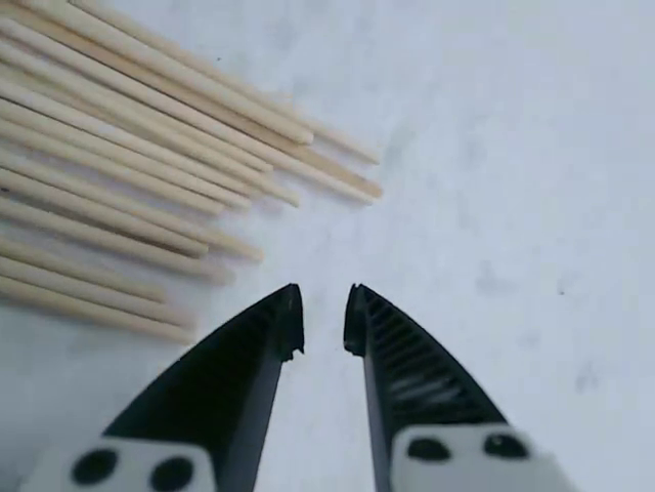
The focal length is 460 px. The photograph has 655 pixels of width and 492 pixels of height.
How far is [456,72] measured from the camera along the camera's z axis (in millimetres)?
236

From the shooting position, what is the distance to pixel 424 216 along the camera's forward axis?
219 millimetres

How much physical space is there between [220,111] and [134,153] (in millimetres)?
38

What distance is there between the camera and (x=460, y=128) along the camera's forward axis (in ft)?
0.757

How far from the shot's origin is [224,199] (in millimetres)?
184

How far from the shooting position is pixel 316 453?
0.603ft

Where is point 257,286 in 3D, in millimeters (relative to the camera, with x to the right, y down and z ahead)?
(-32, 16, 186)

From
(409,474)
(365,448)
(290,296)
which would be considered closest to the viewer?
(409,474)

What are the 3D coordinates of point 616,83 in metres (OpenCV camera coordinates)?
(0.165, -0.096, 0.273)

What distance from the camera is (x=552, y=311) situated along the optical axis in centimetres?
23.5

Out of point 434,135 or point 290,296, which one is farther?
point 434,135

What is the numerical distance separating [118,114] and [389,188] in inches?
4.58

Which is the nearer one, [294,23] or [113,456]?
[113,456]

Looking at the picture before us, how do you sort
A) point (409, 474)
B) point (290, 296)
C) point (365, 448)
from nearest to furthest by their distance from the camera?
point (409, 474)
point (290, 296)
point (365, 448)

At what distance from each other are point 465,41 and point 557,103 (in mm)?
63

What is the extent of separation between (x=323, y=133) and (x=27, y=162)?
0.368 ft

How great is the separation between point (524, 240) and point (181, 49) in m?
0.183

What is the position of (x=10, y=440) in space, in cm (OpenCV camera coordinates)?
(-10.6, 6.3, 14.9)

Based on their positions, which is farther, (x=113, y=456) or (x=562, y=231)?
(x=562, y=231)

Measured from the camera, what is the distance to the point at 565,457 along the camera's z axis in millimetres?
225

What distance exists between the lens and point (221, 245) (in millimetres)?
181

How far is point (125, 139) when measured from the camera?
0.174 m

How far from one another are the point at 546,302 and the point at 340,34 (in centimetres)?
16.6
